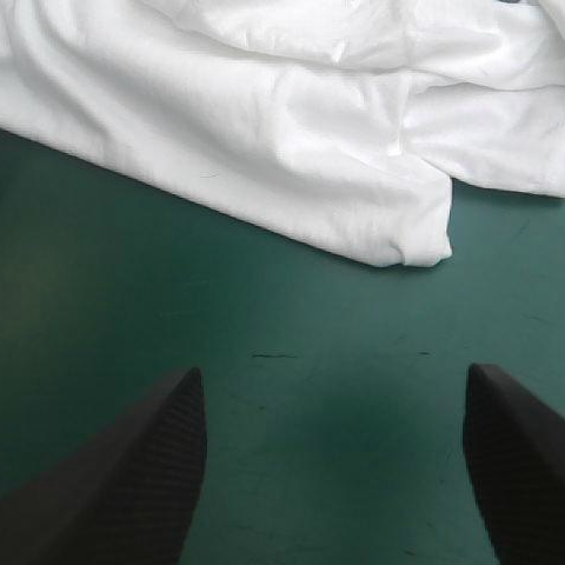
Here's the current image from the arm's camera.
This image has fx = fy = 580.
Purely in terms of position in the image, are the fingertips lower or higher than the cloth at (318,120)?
lower
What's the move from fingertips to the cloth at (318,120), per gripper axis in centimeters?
left by 0.4, up by 3.1 and forward by 21.2
